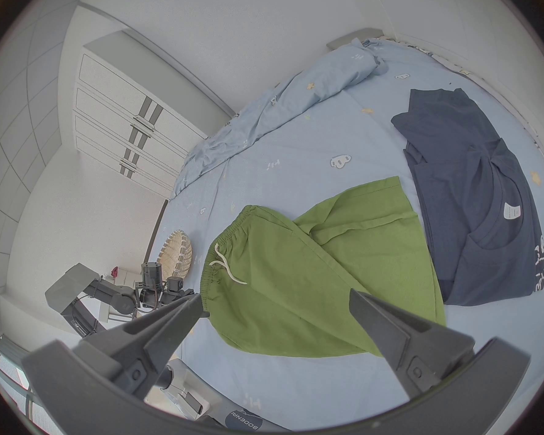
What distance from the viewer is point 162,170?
1634 mm

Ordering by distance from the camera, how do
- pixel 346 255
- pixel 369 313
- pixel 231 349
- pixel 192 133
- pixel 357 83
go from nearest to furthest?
pixel 369 313, pixel 346 255, pixel 231 349, pixel 357 83, pixel 192 133

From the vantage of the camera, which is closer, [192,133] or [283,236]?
[283,236]

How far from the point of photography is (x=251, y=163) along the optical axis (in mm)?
590

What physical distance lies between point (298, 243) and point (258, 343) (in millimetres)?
216

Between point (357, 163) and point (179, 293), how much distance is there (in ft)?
1.731

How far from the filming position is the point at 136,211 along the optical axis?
81.64 inches

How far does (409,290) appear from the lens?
6.53 inches

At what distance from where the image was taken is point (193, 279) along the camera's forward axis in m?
0.508

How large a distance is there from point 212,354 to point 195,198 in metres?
0.735

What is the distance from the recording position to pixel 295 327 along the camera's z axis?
24.7cm

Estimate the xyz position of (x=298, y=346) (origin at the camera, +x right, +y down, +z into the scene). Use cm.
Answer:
(4.6, 22.2, 22.6)

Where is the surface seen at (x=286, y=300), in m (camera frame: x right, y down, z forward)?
(0.025, 0.147, 0.262)

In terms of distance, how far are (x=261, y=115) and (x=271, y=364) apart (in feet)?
2.737

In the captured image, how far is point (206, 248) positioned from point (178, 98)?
1.367 m

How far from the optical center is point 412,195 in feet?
0.720

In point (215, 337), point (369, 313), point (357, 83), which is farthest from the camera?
point (357, 83)

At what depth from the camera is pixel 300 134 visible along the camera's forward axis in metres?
0.485

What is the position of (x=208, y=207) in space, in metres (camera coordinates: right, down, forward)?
(-0.281, -0.046, 0.667)

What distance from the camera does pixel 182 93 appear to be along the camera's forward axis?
107.9cm

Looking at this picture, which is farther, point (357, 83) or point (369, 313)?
point (357, 83)

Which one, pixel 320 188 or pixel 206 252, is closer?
pixel 320 188

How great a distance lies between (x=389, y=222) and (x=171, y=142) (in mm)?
1752
